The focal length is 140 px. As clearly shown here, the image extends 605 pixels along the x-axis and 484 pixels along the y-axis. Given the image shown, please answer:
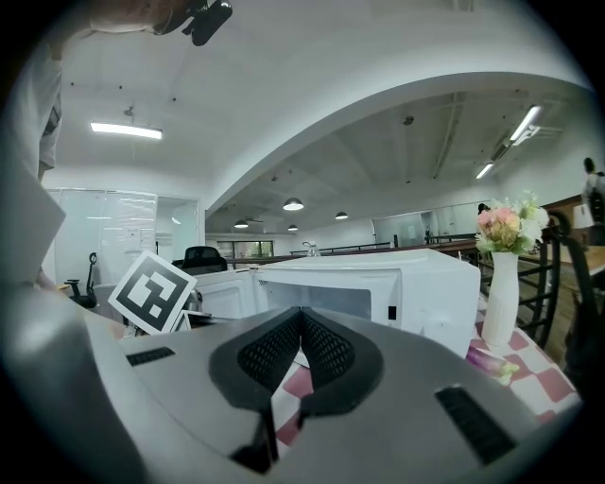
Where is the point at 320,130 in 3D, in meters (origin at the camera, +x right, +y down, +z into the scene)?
(0.168, -1.047, 1.160)

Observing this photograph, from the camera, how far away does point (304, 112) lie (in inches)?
44.33

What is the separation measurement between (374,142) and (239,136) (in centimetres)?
266.4

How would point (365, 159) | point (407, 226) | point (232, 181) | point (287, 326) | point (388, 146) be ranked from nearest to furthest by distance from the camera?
point (287, 326)
point (232, 181)
point (388, 146)
point (365, 159)
point (407, 226)

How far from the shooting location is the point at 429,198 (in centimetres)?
363.0

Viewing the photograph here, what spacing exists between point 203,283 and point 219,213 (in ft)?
18.04

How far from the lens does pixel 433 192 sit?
3.54 meters

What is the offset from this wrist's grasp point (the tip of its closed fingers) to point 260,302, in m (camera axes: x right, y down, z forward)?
(-0.109, 0.113, 0.255)

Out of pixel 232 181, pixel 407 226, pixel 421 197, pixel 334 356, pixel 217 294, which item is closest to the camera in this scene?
pixel 334 356

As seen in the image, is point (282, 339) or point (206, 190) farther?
point (206, 190)

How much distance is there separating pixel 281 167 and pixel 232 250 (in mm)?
3654

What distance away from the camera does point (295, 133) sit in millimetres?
1213

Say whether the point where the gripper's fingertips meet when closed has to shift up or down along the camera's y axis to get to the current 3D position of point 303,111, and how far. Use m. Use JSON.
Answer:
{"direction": "up", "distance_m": 1.341}

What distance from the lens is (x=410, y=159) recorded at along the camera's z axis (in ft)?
9.53

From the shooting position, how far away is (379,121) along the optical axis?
199.4 cm

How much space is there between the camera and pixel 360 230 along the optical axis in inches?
195.69

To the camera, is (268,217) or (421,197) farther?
(268,217)

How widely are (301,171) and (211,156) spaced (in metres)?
2.18

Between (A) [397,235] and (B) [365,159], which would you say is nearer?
(B) [365,159]

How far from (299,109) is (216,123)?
155.6 cm

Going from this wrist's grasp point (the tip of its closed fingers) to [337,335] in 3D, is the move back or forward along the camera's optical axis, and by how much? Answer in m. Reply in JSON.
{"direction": "back", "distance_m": 0.038}

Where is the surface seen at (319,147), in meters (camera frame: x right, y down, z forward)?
(0.341, -2.017, 2.774)

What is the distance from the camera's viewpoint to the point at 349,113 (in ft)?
3.14

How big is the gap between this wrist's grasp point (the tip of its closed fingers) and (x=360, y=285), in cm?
14.1

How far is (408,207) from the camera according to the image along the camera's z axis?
13.293 ft

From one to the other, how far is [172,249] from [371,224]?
6025mm

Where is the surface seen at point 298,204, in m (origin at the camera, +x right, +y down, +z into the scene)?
(-0.124, -0.882, 3.415)
